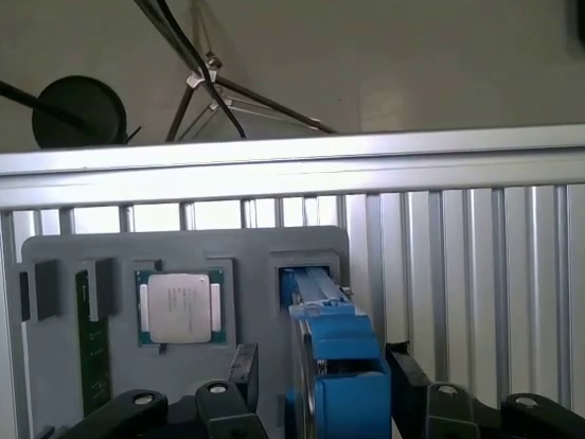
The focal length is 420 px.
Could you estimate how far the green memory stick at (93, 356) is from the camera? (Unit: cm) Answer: 24.4 centimetres.
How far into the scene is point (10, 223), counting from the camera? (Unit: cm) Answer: 27.0 centimetres.
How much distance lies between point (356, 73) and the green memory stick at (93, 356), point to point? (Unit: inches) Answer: 38.6 inches.
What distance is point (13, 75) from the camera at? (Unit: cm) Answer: 105.5 centimetres.
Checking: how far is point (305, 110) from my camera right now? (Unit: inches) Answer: 41.9 inches.
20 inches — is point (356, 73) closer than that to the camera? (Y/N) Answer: N.
